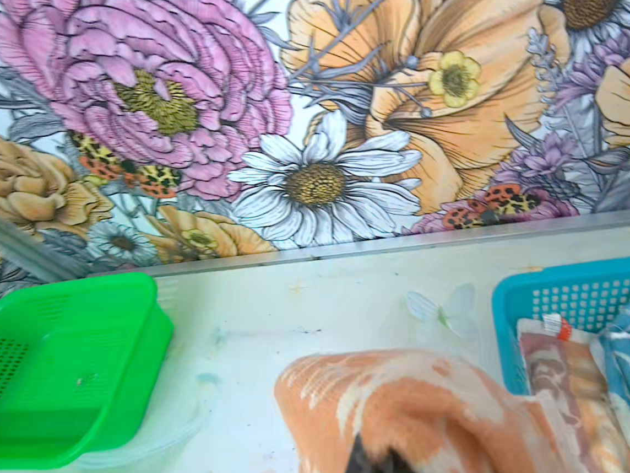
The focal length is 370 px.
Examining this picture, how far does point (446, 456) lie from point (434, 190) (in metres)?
0.507

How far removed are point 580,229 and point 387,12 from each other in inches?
15.75

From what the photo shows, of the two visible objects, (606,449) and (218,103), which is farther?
(218,103)

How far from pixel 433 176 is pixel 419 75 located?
15.2 cm

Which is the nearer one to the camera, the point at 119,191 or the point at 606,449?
the point at 606,449

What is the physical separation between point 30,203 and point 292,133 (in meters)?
0.529

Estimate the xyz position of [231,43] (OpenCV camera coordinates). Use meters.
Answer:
(-0.088, -0.201, 0.439)

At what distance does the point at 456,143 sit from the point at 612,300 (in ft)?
0.844

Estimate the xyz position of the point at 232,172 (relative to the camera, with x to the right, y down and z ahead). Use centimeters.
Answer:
(-11.9, -9.1, 59.8)

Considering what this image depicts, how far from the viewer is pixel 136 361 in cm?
60.5

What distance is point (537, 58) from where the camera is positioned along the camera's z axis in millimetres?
366

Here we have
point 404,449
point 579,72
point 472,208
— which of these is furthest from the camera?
point 472,208

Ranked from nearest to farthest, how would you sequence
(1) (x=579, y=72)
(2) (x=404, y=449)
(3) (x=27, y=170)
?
(2) (x=404, y=449), (1) (x=579, y=72), (3) (x=27, y=170)

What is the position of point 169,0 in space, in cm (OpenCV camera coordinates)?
(-14.5, -22.9, 41.9)

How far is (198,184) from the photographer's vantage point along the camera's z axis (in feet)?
2.081

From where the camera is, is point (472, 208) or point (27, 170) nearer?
point (472, 208)

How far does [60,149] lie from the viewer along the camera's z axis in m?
0.631

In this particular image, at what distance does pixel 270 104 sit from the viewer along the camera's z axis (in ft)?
1.603

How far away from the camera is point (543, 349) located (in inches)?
15.59

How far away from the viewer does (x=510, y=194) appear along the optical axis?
52.2 centimetres

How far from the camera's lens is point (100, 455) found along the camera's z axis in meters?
0.620

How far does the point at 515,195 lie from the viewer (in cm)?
52.2

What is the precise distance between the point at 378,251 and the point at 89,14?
0.460 meters
